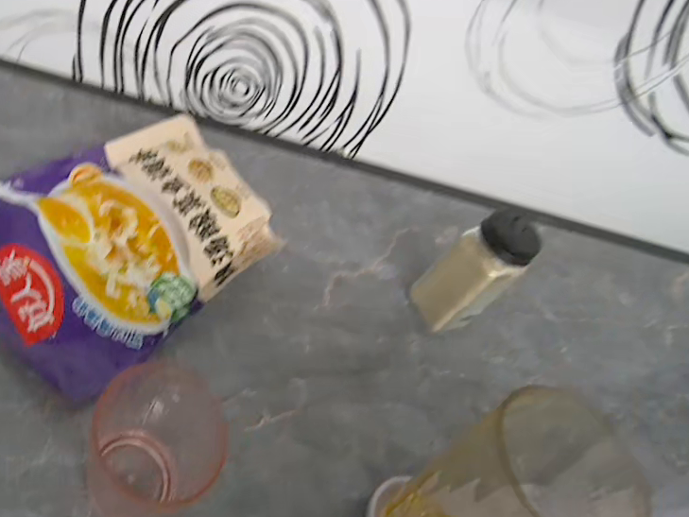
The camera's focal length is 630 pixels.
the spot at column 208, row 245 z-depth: 18.7 inches
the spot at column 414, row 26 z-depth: 24.0 inches
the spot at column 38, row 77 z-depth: 20.6 inches
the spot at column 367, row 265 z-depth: 23.0 inches
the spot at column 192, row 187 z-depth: 19.5 inches
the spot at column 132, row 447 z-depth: 15.3 inches
